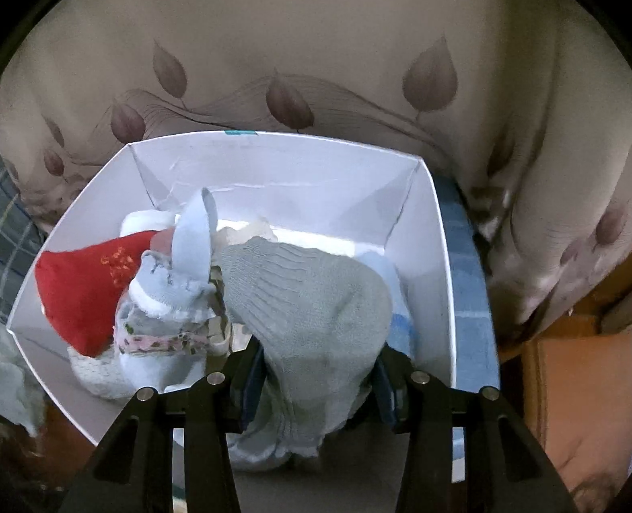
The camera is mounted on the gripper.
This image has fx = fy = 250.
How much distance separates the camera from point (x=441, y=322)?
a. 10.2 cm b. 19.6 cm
a.
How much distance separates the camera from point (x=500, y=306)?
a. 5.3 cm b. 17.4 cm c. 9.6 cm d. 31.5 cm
d.
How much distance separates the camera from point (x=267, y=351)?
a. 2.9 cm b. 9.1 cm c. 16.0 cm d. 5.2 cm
b.
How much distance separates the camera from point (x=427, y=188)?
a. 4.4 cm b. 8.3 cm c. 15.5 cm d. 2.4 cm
c.
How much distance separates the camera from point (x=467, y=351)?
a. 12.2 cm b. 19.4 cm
b.
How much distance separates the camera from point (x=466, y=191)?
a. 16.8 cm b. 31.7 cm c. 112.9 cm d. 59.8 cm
b.
